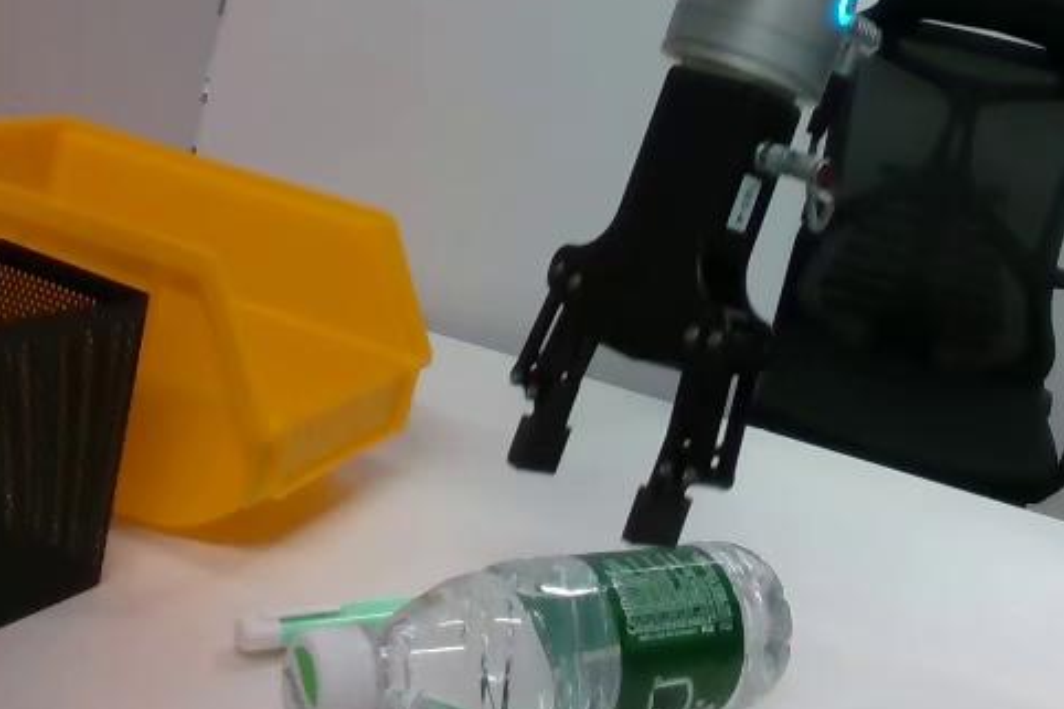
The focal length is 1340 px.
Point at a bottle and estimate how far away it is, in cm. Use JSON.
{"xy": [564, 637], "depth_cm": 42.4}
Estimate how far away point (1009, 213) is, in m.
2.29
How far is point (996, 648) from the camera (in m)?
0.61
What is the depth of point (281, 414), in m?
0.51
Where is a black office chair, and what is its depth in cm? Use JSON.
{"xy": [959, 283], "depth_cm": 229.9}
